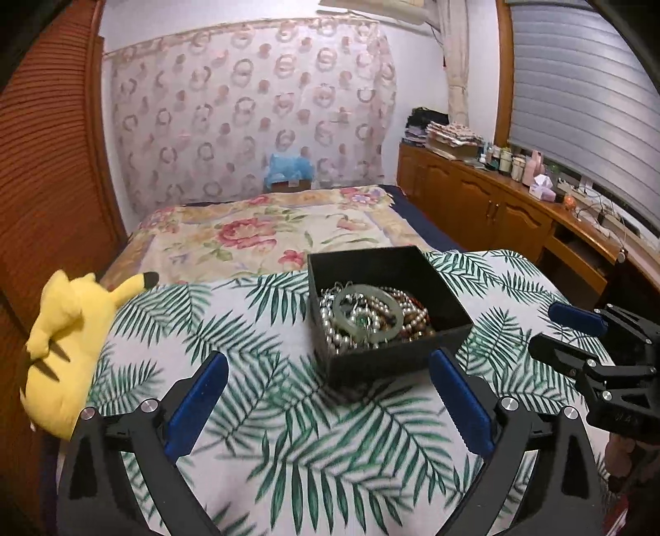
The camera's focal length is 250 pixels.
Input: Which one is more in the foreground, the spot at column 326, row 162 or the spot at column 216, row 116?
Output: spot at column 216, row 116
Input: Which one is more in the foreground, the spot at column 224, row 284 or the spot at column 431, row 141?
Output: spot at column 224, row 284
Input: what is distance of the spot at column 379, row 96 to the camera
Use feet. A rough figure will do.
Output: 5
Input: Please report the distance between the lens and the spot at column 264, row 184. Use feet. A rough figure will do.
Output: 6
